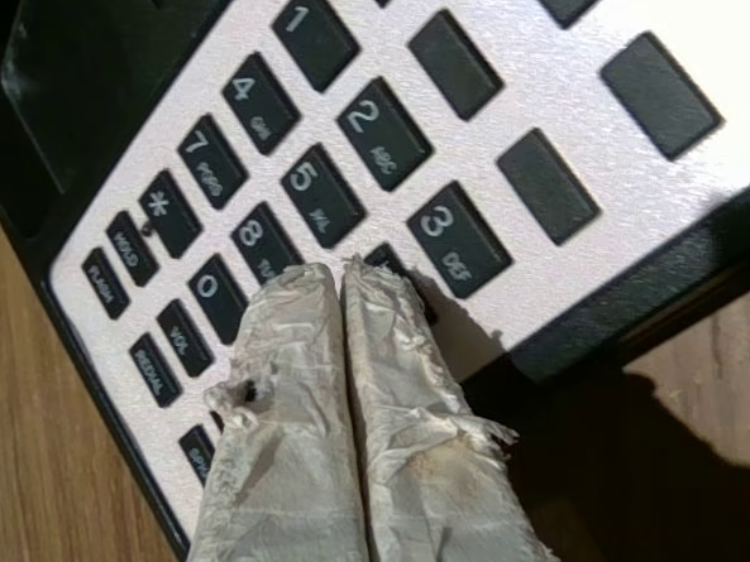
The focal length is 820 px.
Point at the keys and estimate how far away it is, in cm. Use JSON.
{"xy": [325, 197], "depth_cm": 13.1}
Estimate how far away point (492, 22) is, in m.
0.110
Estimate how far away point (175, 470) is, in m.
0.171
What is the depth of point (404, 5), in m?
0.118
